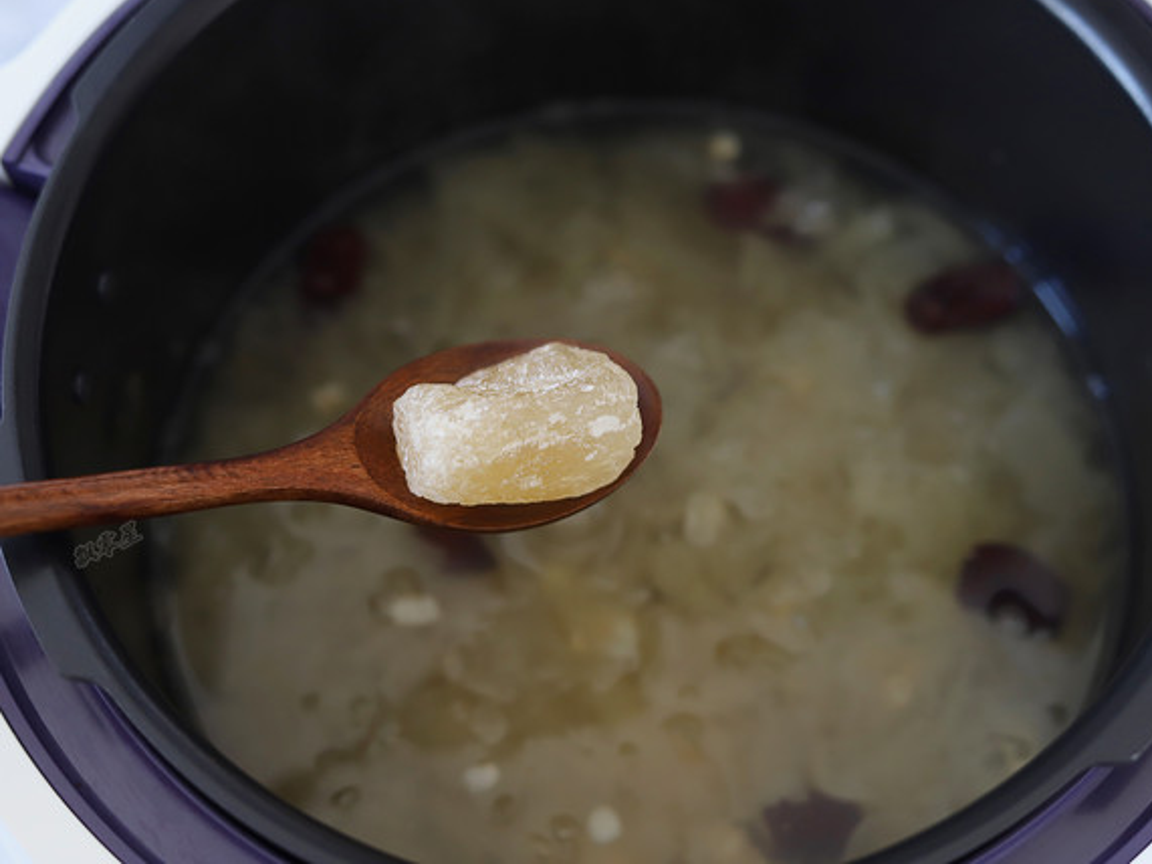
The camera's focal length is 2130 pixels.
range delta the dried red date at <965, 297> minus the rock sugar chunk at <519, 428>: 0.074 metres
depth reading for the point at <220, 560>: 0.423 metres
the point at <327, 229> depth from viewpoint: 0.465 metres
nearest to cam (the point at <307, 473>|the point at <789, 13>): the point at <307, 473>
the dried red date at <965, 297> / the rock sugar chunk at <519, 428> distance: 0.121 metres
straight-line distance the point at <220, 560> to the point at <789, 13>: 0.164 metres
